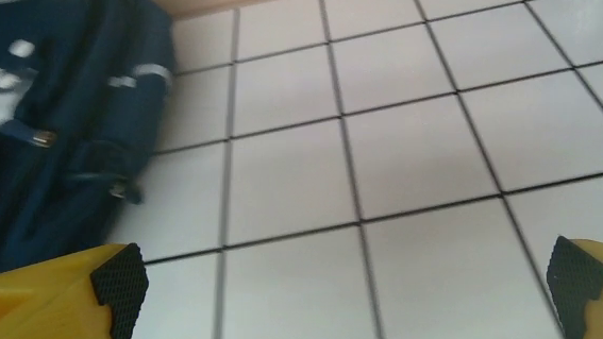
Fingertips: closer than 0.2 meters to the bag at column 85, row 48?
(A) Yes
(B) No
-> (B)
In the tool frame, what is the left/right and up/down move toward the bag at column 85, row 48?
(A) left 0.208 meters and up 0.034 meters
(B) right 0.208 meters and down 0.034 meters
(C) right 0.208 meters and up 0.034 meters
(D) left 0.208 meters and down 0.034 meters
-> (D)
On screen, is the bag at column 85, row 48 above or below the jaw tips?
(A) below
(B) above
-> (B)
